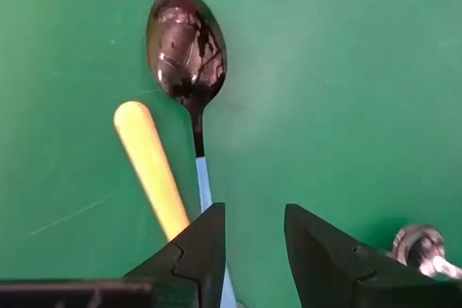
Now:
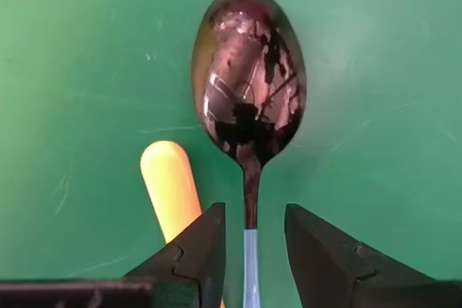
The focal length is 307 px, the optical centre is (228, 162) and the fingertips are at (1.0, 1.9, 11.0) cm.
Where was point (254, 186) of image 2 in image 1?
[199, 124]
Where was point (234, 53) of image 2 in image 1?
[176, 37]
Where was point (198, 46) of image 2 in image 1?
[149, 34]
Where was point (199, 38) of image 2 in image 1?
[149, 28]
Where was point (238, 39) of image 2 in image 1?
[177, 27]
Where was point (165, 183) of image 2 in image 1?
[134, 131]
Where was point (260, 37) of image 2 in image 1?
[193, 25]
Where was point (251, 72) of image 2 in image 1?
[189, 49]
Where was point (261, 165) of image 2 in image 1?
[201, 109]
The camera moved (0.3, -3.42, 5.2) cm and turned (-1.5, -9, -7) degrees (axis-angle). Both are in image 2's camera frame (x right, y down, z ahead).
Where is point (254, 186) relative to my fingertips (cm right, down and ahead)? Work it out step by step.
Match in image 1: (199, 124)
Lens distortion: small
Corrected for the turn = (199, 124) rotated by (1.5, 9, 7) degrees = (253, 116)
Disparity in y = 116 − 186 = -70 px
Pixels from centre = 116 − 162 = -46 px
Depth = (focal length × move down − pixels from centre × move ahead) / disparity = (307 × (-3.42) − (-46) × 5.2) / (-70) = (-1049.94 − (-239.2)) / (-70) = -810.74 / (-70) = 11.6 cm
Right of the camera = (x − centre x) × depth / focal length = (254 − 228) × 11.6 / 307 = 1.0 cm
Down from the camera = (y − centre y) × depth / focal length = (186 − 162) × 11.6 / 307 = 0.9 cm
Offset = (right, down, depth) − fingertips = (1.0, 0.9, 11.6) − (1.0, 1.9, 11.0) = (0.0, -1.0, 0.6) cm
If I closed now, would that point be between the fingertips? maybe
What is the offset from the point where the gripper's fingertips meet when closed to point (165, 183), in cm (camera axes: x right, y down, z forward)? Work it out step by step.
Match in image 1: (134, 131)
Lens distortion: small
Corrected for the turn = (134, 131) rotated by (1.5, 9, 7) degrees = (189, 116)
Disparity in y = 116 − 183 = -67 px
Pixels from centre = 116 − 162 = -46 px
Depth = (focal length × move down − pixels from centre × move ahead) / disparity = (307 × (-3.42) − (-46) × 5.2) / (-67) = (-1049.94 − (-239.2)) / (-67) = -810.74 / (-67) = 12.1 cm
Right of the camera = (x − centre x) × depth / focal length = (165 − 228) × 12.1 / 307 = -2.5 cm
Down from the camera = (y − centre y) × depth / focal length = (183 − 162) × 12.1 / 307 = 0.8 cm
Offset = (right, down, depth) − fingertips = (-2.5, 0.8, 12.1) − (1.0, 1.9, 11.0) = (-3.5, -1.1, 1.1) cm
If I closed now, would that point be between the fingertips? maybe
